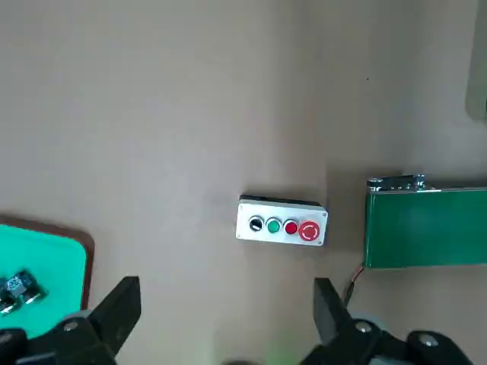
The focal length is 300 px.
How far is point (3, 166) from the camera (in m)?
0.604
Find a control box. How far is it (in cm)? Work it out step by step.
Location: (281, 222)
Endpoints: (237, 216), (326, 224)
Span in the image = √((326 - 237)² + (224 - 216)²) = 89 px
True span ≈ 17.0 cm
Distance from the camera = focal length × true span / span in the image = 300 × 17.0 / 89 = 57.3 cm
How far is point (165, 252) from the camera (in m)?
0.646
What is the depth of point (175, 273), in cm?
65.7
